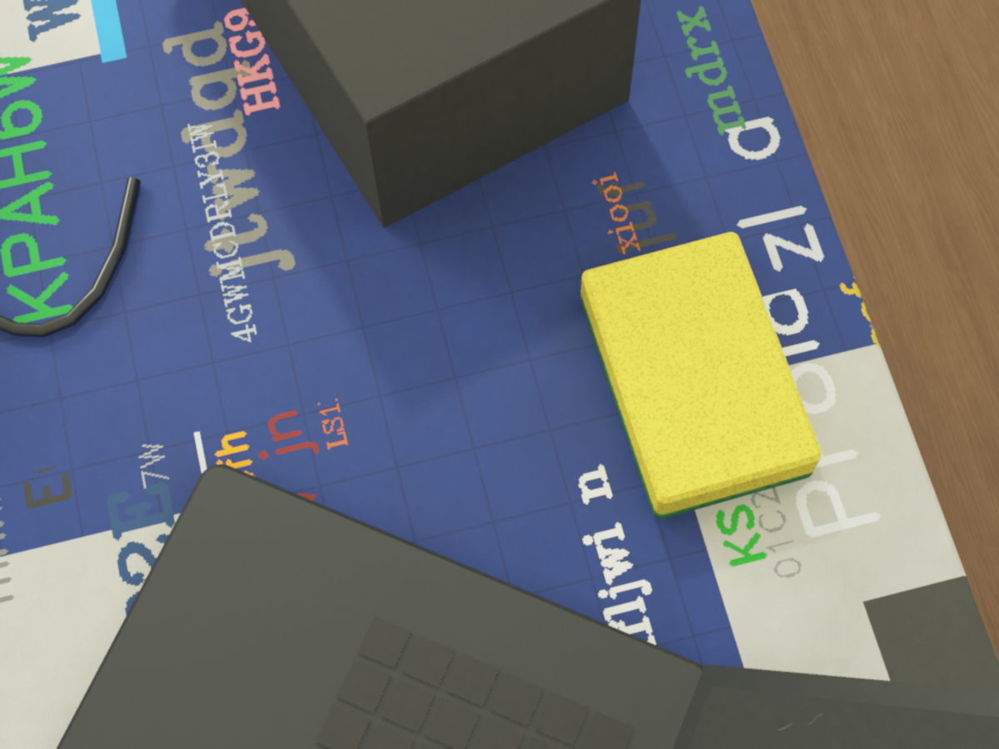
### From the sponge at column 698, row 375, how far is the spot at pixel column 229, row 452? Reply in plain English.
Straight-line distance, the sponge at column 698, row 375 to the spot at pixel column 229, row 452: 20.0 centimeters.

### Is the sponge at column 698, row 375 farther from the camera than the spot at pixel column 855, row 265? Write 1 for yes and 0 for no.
0

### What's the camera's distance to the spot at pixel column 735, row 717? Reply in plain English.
From where the picture was taken, the spot at pixel column 735, row 717 is about 59.0 centimeters away.

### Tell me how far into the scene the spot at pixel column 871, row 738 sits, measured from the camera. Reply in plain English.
The camera sees the spot at pixel column 871, row 738 at a depth of 52.9 centimeters.

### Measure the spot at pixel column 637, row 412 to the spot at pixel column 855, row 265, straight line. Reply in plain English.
A string stretched from the spot at pixel column 637, row 412 to the spot at pixel column 855, row 265 would measure 93.6 centimeters.

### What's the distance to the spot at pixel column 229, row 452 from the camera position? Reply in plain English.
The depth of the spot at pixel column 229, row 452 is 67.1 centimeters.

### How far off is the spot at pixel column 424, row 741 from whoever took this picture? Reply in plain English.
The distance between the lens and the spot at pixel column 424, row 741 is 61.3 centimeters.

